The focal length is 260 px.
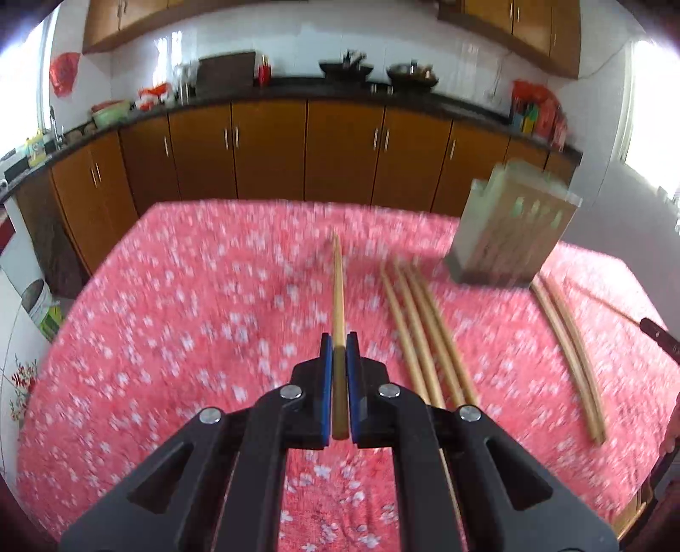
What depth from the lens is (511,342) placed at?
0.728 ft

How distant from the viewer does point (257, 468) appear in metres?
0.05

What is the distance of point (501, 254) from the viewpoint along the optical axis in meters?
0.25

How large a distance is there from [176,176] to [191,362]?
57.20 inches

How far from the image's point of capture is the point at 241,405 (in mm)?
162

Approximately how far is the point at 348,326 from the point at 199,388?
0.14 metres

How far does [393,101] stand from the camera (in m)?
1.05

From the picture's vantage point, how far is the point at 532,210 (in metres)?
0.21

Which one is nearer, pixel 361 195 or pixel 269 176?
pixel 269 176

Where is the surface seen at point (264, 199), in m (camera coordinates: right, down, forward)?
(-0.417, -0.433, 1.373)

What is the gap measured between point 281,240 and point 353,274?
0.334 feet

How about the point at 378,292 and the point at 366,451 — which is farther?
the point at 378,292

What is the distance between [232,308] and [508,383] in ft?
0.87

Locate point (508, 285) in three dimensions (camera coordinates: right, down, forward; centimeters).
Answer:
(21.7, 1.1, 28.4)

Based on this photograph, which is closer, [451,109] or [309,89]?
[309,89]

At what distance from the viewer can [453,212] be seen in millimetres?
1502

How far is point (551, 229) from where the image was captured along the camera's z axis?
220mm

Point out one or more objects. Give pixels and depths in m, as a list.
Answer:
- table [190, 297]: 0.230 m
